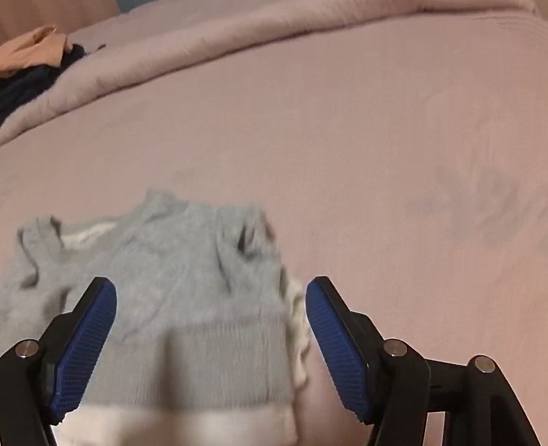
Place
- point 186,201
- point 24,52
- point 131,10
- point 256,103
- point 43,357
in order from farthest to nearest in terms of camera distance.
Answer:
1. point 131,10
2. point 24,52
3. point 256,103
4. point 186,201
5. point 43,357

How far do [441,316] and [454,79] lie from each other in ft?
1.03

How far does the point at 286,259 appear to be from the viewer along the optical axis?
0.24 meters

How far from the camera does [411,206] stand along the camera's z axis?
0.25 metres

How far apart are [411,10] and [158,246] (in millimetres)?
644

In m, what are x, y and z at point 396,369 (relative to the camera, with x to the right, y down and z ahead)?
(0.031, 0.036, 0.073)

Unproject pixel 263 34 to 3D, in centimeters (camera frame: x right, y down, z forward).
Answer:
(-0.8, -34.8, 55.3)

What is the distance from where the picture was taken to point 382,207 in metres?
0.25

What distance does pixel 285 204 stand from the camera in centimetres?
28.1

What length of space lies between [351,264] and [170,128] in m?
0.32

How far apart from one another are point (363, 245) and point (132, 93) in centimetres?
55.0

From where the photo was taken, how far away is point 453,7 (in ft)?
1.70

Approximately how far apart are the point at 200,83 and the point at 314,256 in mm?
405

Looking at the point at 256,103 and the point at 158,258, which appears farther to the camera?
the point at 256,103

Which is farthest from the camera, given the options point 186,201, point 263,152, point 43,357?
point 263,152

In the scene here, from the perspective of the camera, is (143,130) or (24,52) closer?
(143,130)

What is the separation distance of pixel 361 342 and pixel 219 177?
0.27 m

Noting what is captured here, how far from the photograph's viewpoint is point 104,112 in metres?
0.55

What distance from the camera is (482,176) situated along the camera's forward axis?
24.6 centimetres

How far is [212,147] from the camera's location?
369 millimetres

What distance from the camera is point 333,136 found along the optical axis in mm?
331

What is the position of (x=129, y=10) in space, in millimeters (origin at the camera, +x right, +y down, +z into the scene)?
(-571, -881, 1087)

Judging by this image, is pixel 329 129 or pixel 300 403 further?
pixel 329 129
